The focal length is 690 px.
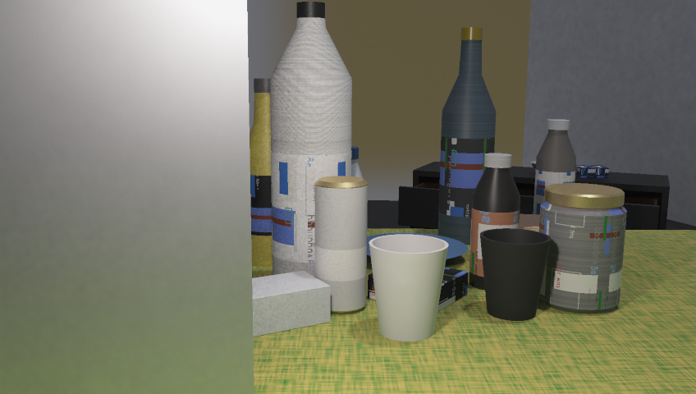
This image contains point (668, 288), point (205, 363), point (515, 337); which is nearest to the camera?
point (205, 363)

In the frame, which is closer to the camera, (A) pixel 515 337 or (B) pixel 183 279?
(B) pixel 183 279

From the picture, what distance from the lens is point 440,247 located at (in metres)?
0.648

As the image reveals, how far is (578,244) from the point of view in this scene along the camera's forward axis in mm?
687

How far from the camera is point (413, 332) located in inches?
24.58

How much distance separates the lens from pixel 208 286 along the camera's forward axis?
0.374 metres

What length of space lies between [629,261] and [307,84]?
494 mm

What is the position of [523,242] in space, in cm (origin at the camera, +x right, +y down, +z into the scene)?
(18.2, 4.7, 71.8)

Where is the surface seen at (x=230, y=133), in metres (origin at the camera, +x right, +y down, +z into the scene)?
(-0.062, -0.033, 0.362)

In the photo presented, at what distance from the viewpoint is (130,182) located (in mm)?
355

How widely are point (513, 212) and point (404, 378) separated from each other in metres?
0.282

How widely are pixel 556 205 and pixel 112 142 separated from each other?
48.4 cm

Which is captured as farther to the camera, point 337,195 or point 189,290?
point 337,195

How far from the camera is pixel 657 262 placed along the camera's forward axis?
0.897 m

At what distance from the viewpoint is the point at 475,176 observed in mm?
963

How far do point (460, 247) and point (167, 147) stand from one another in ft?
1.985

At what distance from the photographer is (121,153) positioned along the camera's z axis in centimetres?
35.2
